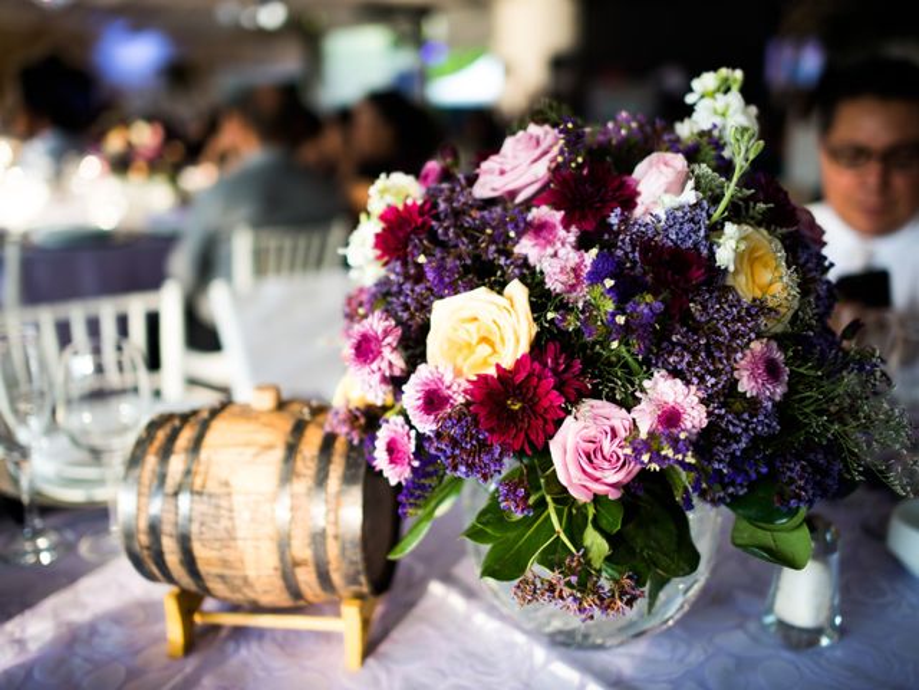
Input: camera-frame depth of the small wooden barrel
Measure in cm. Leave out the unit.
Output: 89.0
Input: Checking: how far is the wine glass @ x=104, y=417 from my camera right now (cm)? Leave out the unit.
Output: 111.1
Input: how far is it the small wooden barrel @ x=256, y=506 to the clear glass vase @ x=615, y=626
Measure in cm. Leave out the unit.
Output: 25.6
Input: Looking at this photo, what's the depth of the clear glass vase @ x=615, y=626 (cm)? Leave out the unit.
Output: 89.0
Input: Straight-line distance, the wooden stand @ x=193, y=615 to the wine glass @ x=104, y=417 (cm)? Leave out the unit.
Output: 25.0
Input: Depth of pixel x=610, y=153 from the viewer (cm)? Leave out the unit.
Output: 90.3
